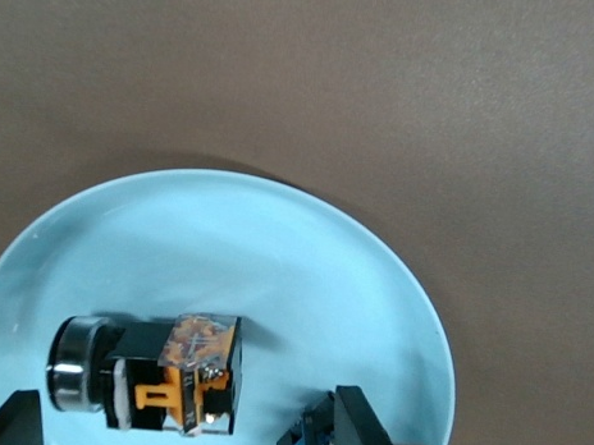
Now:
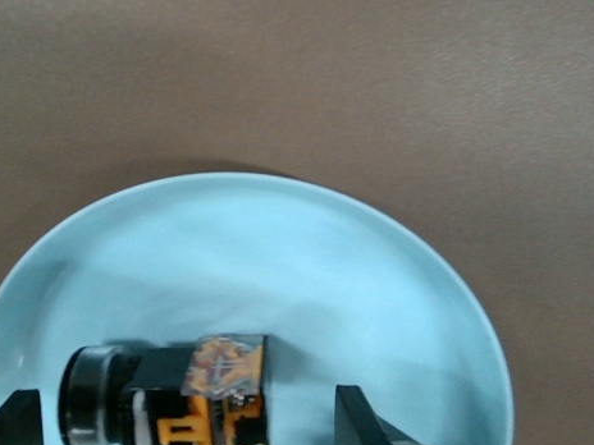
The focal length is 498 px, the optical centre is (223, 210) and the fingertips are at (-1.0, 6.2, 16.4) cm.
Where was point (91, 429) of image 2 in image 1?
[76, 390]
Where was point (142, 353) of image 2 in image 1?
[126, 325]
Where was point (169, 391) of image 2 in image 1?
[147, 361]
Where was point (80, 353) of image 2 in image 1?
[69, 322]
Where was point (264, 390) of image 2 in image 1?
[232, 366]
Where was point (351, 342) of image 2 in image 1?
[316, 327]
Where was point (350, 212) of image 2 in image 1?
[323, 213]
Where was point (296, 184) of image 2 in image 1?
[276, 186]
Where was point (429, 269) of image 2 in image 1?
[390, 268]
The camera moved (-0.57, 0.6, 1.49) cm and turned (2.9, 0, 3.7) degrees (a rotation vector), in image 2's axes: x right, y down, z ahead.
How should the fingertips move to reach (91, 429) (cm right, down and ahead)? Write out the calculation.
In image 1: (76, 390)
Lens distortion: small
Without the rotation = (76, 390) rotated by (-2.9, 0, -3.7) degrees = (86, 428)
Parallax in x = 86 − 91 = -5 px, too small to triangulate
Depth ≈ 15.1 cm
Right of the camera = (x − centre x) × depth ÷ focal length = (91 − 223) × 15.1 ÷ 498 = -4.0 cm
Down from the camera = (y − centre y) × depth ÷ focal length = (429 − 210) × 15.1 ÷ 498 = 6.6 cm
Offset = (right, down, depth) − fingertips = (-4.0, 6.6, 15.1) − (-1.0, 6.2, 16.4) = (-3.0, 0.4, -1.3) cm
Between the fingers? maybe
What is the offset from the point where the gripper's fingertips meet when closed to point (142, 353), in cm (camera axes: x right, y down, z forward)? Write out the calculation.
In image 1: (126, 325)
Lens distortion: small
Without the rotation = (126, 325) rotated by (-2.9, 0, -3.7) degrees = (133, 358)
Parallax in x = 133 − 142 = -9 px, too small to triangulate
Depth ≈ 17.0 cm
Right of the camera = (x − centre x) × depth ÷ focal length = (142 − 223) × 17.0 ÷ 498 = -2.8 cm
Down from the camera = (y − centre y) × depth ÷ focal length = (353 − 210) × 17.0 ÷ 498 = 4.9 cm
Offset = (right, down, depth) − fingertips = (-2.8, 4.9, 17.0) − (-1.0, 6.2, 16.4) = (-1.8, -1.3, 0.6) cm
Between the fingers? maybe
